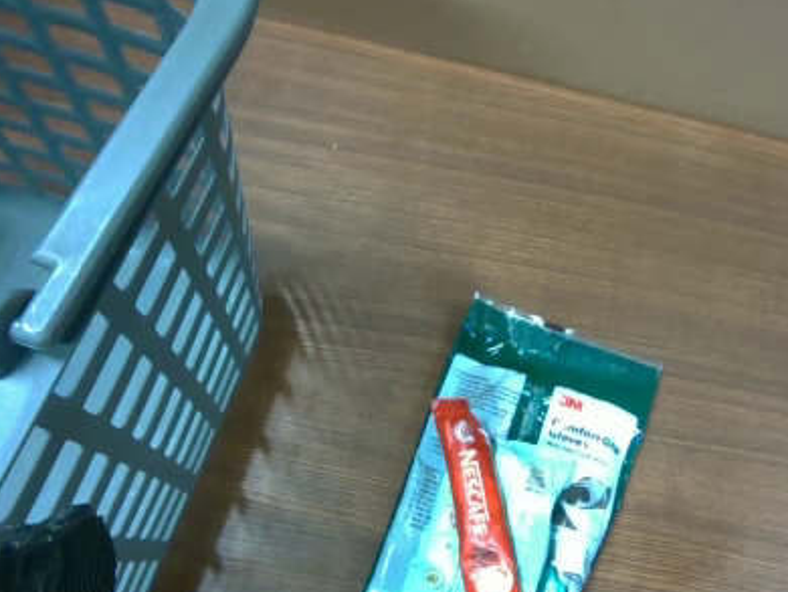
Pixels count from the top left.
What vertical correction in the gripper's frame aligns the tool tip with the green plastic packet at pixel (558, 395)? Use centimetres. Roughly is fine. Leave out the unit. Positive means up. -17
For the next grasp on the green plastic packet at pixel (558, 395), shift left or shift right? right
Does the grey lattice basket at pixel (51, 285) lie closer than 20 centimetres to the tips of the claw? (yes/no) Yes
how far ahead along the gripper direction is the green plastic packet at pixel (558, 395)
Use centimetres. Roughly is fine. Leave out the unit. 29
